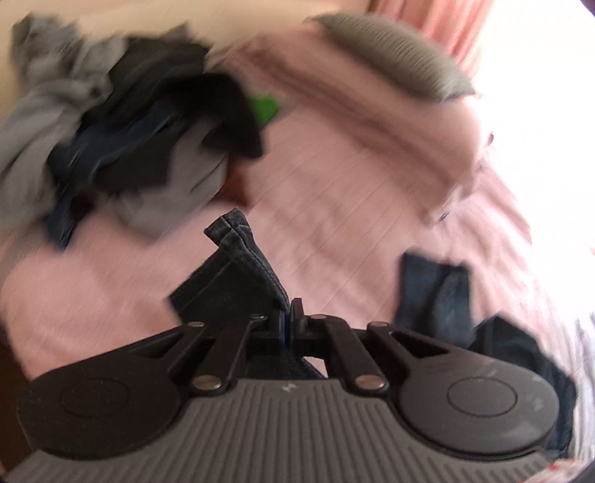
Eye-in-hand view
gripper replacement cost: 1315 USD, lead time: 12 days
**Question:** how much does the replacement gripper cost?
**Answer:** 1315 USD

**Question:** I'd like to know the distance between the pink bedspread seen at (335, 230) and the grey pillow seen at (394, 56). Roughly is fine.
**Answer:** About 0.43 m.

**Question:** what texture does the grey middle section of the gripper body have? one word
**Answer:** Ridged

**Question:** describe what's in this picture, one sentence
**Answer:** A black and grey gripper is holding a piece of dark fabric over a bed with pink bedding, with a heap of clothes on the left, another dark garment on the right and pillows at the back.

